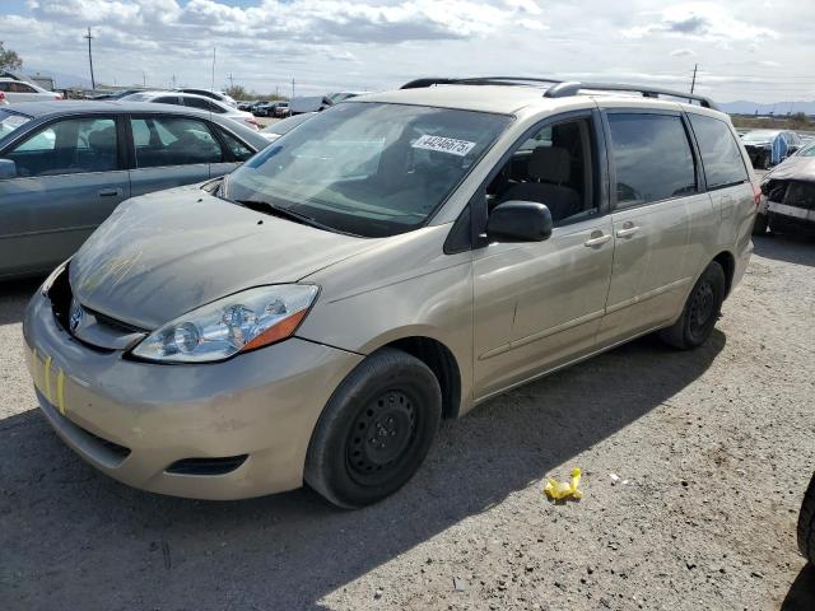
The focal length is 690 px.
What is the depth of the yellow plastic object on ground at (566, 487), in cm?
319.1
